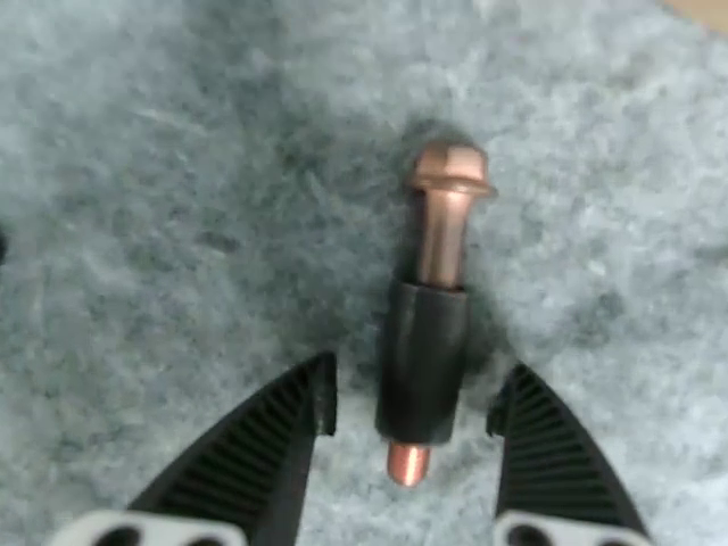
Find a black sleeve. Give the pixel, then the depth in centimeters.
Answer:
[423, 362], 10.7 centimeters

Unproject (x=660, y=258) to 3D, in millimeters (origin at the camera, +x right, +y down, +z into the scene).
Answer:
(60, -3, 108)

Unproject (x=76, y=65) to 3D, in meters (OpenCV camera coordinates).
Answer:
(-0.069, -0.048, 0.118)

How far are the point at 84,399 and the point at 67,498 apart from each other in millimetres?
28

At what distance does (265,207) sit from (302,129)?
0.064ft

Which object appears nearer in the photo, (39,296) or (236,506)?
(236,506)

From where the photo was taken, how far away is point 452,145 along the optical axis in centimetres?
10.5

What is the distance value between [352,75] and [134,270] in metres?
0.068

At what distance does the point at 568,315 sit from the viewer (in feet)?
0.367

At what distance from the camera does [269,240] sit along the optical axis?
0.118 meters

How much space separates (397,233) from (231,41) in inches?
2.21

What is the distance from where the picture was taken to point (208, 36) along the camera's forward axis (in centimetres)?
11.4

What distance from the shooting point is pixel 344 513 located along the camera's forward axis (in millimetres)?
123

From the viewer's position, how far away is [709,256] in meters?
0.107

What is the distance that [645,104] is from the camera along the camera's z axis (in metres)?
0.106

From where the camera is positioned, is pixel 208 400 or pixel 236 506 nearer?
pixel 236 506

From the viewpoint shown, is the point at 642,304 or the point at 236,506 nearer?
the point at 236,506

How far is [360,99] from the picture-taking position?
0.369 ft
